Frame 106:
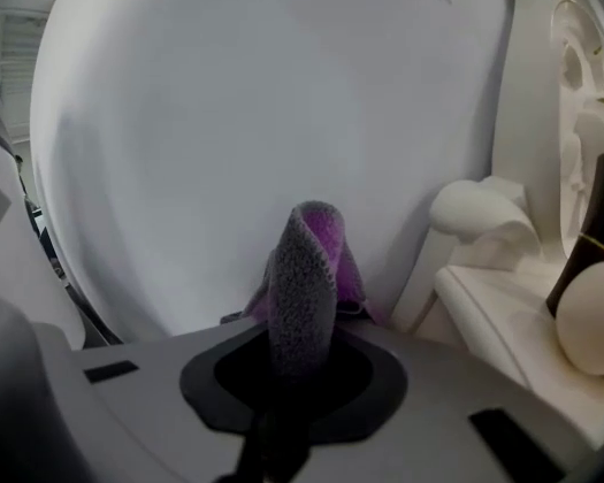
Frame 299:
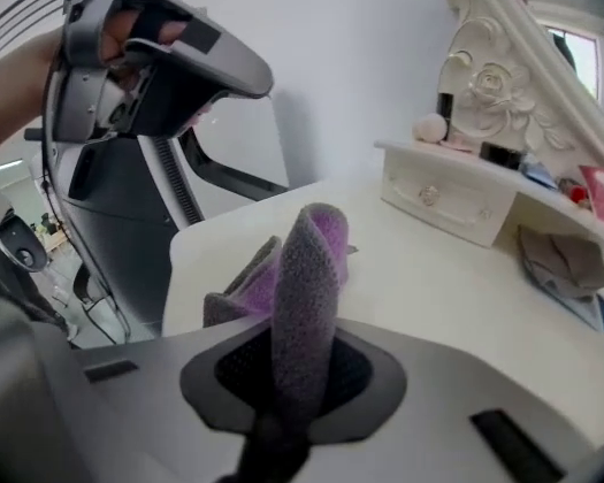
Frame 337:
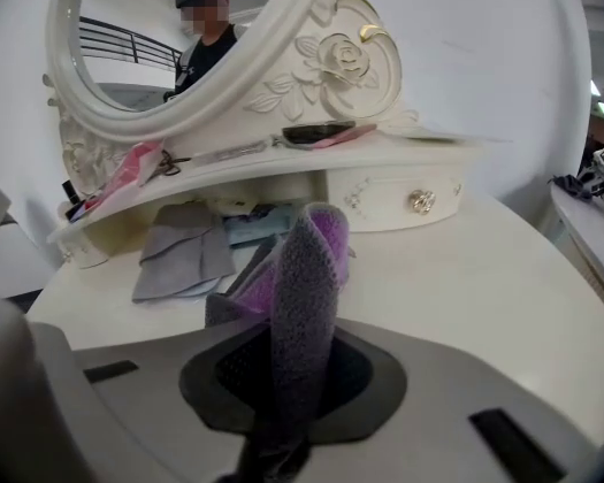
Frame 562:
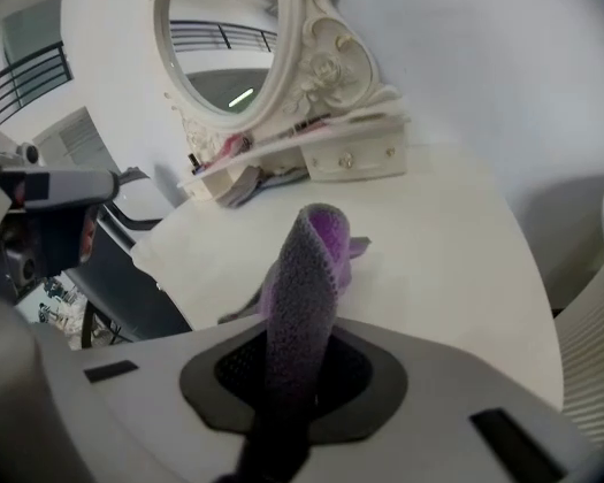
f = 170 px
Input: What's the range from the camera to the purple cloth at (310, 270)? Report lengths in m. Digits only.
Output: 0.072
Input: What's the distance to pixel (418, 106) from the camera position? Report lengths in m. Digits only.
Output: 0.254
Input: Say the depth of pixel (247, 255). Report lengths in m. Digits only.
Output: 0.237
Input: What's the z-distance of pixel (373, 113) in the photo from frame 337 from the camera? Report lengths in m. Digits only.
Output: 0.192
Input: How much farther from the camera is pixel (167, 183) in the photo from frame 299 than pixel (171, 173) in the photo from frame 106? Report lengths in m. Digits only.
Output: 0.200
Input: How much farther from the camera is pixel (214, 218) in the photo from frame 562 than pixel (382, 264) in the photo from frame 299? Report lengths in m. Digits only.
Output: 0.226
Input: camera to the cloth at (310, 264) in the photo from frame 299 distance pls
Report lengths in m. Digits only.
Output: 0.070
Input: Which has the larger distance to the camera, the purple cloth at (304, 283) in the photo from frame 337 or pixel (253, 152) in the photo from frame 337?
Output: pixel (253, 152) in the photo from frame 337
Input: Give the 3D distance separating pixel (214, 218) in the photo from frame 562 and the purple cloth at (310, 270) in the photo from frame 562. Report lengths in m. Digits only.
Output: 0.390
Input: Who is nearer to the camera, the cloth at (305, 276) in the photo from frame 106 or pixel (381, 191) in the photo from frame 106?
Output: cloth at (305, 276) in the photo from frame 106
